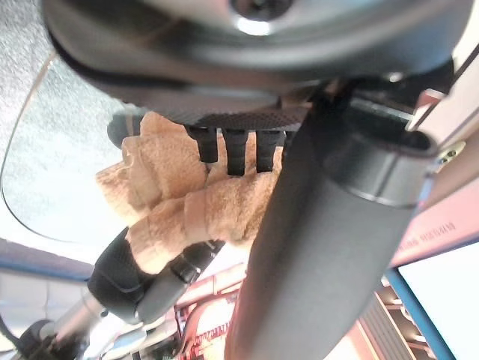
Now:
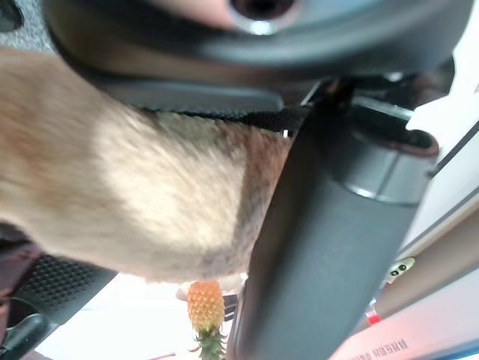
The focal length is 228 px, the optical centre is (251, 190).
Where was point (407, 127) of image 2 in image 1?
on the gripper
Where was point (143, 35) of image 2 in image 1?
on the gripper
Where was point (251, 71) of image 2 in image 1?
on the gripper
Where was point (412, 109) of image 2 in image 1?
on the gripper
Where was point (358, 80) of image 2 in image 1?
on the gripper
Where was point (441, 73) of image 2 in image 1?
on the gripper
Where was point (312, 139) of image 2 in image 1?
on the gripper
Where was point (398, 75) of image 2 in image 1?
on the gripper
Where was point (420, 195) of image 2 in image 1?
on the gripper
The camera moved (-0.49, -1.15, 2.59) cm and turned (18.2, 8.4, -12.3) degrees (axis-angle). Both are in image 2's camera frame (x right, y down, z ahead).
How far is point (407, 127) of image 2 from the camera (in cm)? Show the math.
In image 1: it moves with the camera, so can't triangulate
Depth by eye ≈ 5.6 cm
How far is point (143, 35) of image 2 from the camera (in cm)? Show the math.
In image 1: it moves with the camera, so can't triangulate
Depth by eye ≈ 4.0 cm
